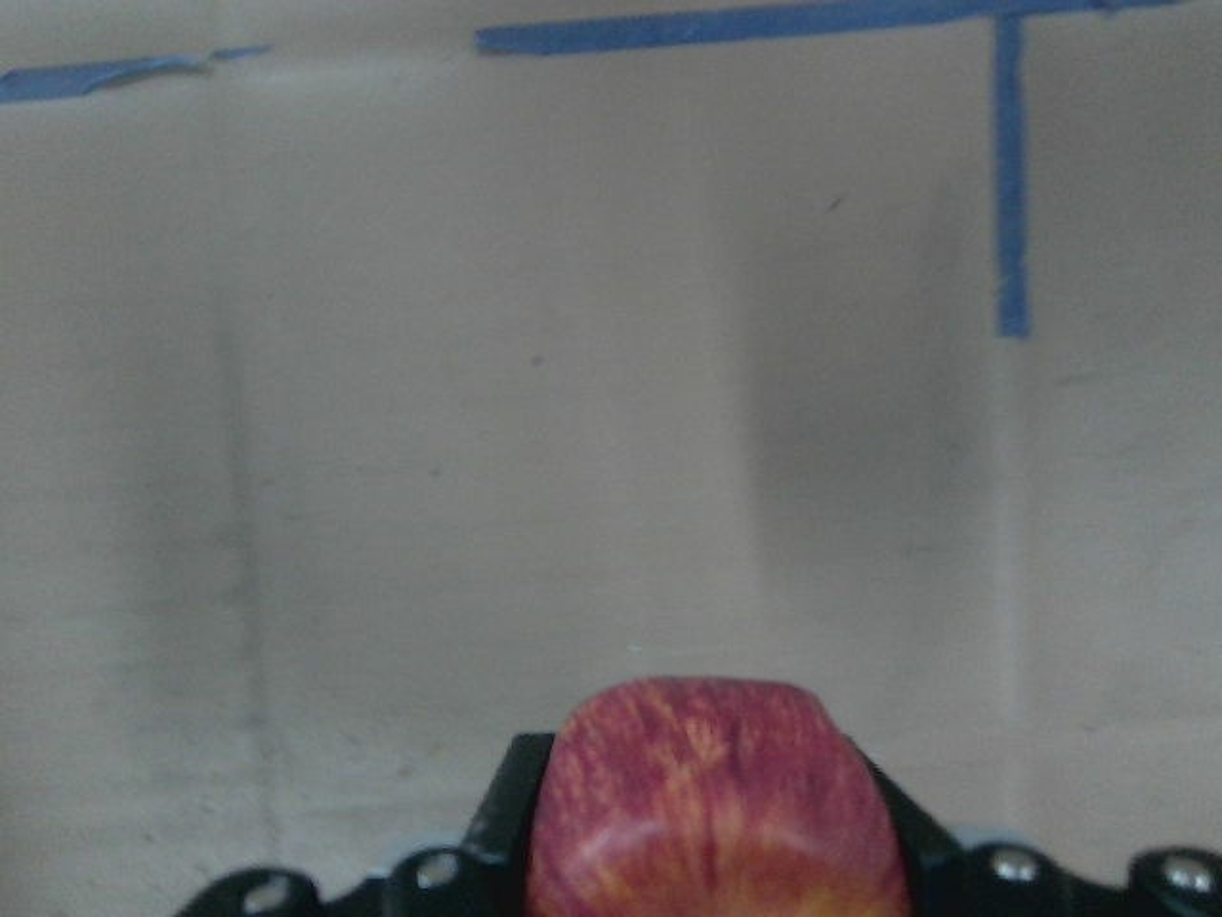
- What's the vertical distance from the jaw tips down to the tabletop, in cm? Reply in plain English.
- The tips are 12.4 centimetres up.
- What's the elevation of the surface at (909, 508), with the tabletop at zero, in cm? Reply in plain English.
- It's 0.0 centimetres up.
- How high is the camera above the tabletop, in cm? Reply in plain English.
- It's 27.9 centimetres up.
